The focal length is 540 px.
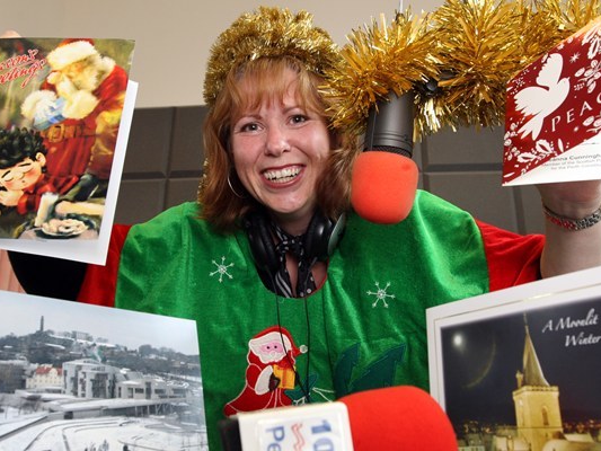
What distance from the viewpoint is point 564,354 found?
1.31 feet

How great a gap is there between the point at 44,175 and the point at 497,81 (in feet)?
1.42

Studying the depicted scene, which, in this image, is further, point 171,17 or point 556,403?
point 171,17

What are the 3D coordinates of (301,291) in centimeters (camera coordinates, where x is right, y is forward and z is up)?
(0, 80, -10)

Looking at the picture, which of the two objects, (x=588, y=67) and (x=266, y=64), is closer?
(x=588, y=67)

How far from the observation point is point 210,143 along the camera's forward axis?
3.27ft

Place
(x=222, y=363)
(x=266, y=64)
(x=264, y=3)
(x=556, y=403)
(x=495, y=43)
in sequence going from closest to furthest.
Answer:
(x=556, y=403)
(x=495, y=43)
(x=222, y=363)
(x=266, y=64)
(x=264, y=3)

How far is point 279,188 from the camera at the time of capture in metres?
0.86

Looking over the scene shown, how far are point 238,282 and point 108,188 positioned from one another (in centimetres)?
34

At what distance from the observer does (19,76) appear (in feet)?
1.78

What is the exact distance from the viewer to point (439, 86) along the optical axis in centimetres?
52

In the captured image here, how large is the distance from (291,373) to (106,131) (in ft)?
1.29

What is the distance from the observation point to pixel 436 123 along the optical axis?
0.55 metres

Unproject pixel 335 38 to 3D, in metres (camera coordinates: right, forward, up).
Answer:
(0.15, 2.28, 0.79)

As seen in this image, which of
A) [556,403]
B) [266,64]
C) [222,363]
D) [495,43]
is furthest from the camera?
[266,64]

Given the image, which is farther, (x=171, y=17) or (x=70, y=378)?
(x=171, y=17)

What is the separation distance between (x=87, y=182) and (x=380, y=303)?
0.43 metres

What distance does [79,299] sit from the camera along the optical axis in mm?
749

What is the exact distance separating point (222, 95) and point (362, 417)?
0.76 m

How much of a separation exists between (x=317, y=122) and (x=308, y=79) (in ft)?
0.24

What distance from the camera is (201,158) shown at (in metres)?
2.12

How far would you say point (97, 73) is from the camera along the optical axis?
532mm

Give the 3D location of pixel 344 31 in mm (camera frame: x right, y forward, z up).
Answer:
(188, 2293, 832)
